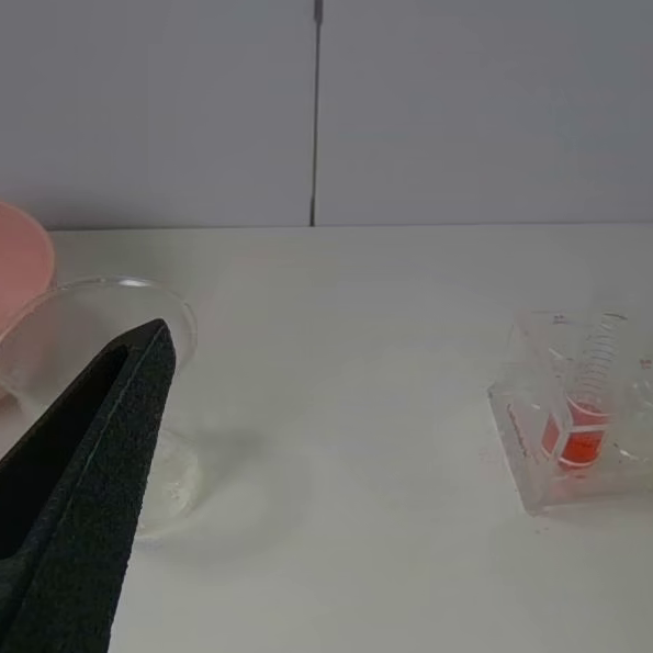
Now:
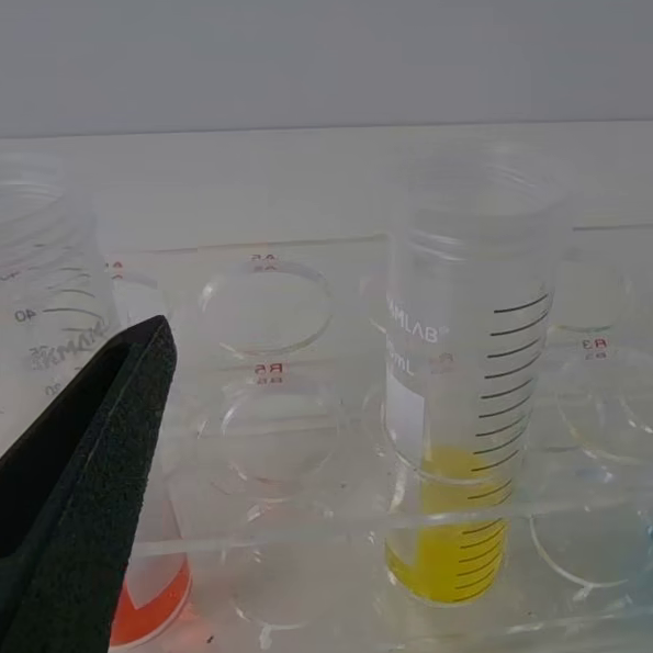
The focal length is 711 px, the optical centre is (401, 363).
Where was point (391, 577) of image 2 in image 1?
[642, 451]
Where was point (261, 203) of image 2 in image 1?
[512, 268]
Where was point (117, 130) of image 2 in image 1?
[414, 221]
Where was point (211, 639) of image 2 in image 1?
[572, 475]
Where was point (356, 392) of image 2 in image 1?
[598, 370]
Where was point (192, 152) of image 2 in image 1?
[460, 235]
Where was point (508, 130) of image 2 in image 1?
[634, 222]
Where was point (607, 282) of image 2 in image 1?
out of view
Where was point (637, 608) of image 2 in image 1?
out of view
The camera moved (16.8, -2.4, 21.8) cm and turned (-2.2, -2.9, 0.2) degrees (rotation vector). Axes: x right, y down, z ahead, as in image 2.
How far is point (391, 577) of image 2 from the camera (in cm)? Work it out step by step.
In image 1: (642, 451)
Lens distortion: small
With the camera's turn undone = (642, 451) rotated by (2.2, 2.9, -0.2) degrees = (682, 424)
Shift in x = 682 - 391 = 291 px
Pixels from centre = 682 - 401 = 281 px
Depth = (focal length · move right - pixels from centre · move ahead) / shift = (711 · 16.8 - 281 · 21.8) / 291 = (11944.8 - 6125.8) / 291 = 5819 / 291 = 20.0 cm
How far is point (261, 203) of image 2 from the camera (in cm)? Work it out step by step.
In image 1: (512, 268)
Lens distortion: small
With the camera's turn undone = (512, 268) rotated by (2.2, 2.9, -0.2) degrees = (550, 239)
Shift in x = 550 - 261 = 289 px
Pixels from centre = 550 - 401 = 149 px
Depth = (focal length · move right - pixels from centre · move ahead) / shift = (711 · 16.8 - 149 · 21.8) / 289 = (11944.8 - 3248.2) / 289 = 8696.6 / 289 = 30.1 cm
